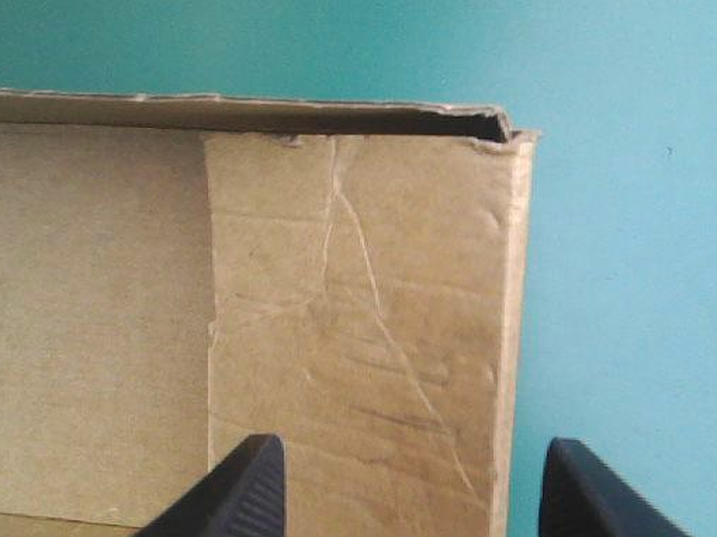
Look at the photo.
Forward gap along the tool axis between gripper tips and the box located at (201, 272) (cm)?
20.2cm
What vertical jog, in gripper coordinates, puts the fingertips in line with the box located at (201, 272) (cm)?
down 2.7cm
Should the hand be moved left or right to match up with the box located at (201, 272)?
left
